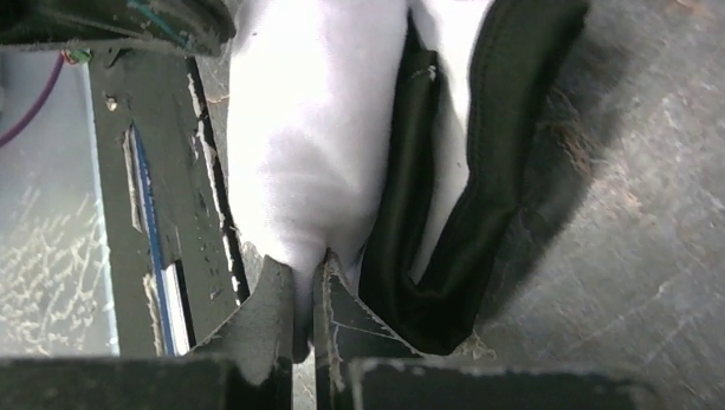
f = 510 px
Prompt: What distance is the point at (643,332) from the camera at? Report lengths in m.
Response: 0.119 m.

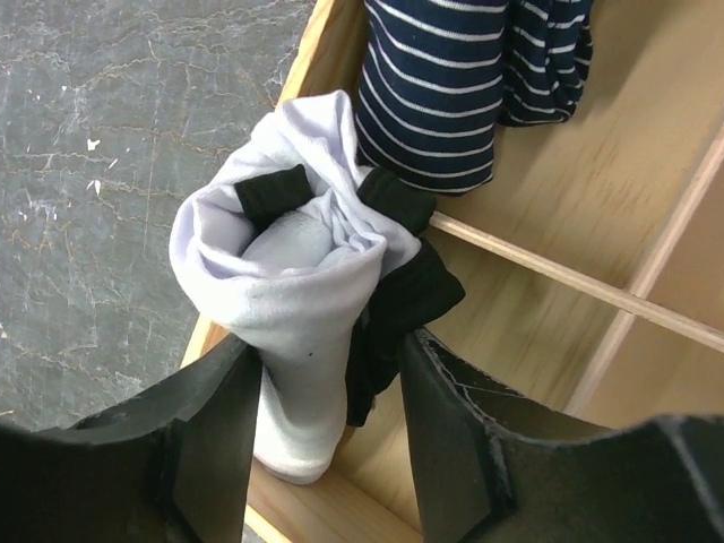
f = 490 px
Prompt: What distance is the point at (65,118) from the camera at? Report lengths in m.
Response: 0.279 m.

